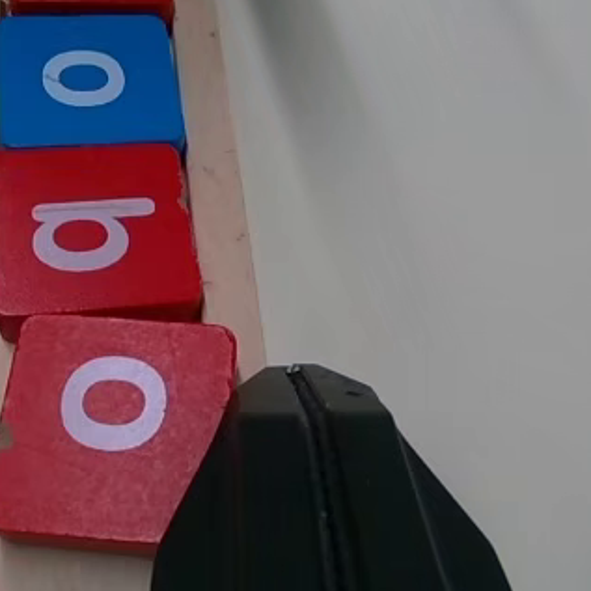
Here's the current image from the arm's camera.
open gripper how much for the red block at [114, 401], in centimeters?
I'd estimate 2.4 centimeters.

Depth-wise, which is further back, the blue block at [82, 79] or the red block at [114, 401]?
The blue block.

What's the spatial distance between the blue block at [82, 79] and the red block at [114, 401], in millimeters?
Roughly 54 millimeters.

